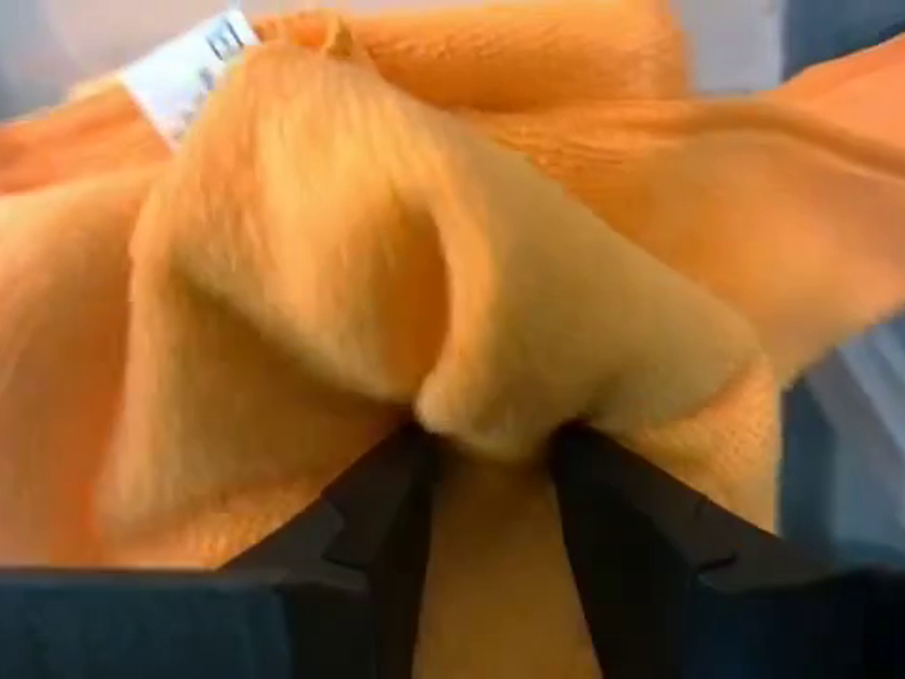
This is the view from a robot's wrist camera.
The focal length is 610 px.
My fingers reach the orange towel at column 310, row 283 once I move 2.9 cm left, 3.4 cm up and 1.2 cm back.
